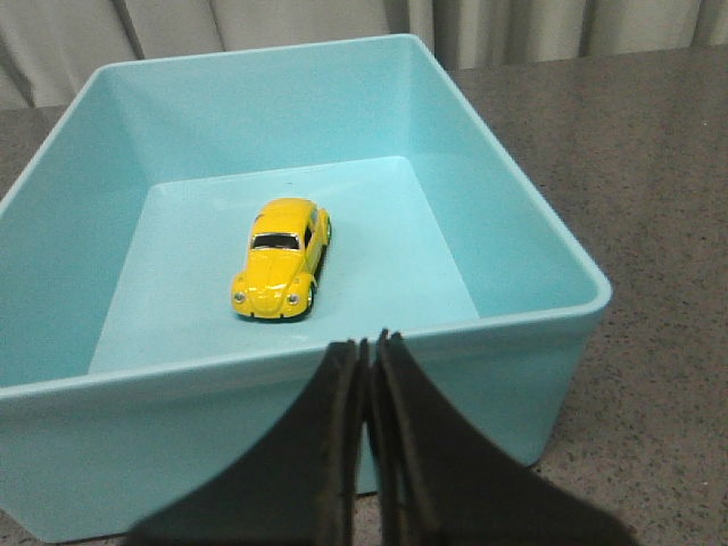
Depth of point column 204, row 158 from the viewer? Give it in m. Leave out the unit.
0.461
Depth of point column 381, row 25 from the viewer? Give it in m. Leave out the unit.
0.613
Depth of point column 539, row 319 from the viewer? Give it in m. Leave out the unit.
0.182
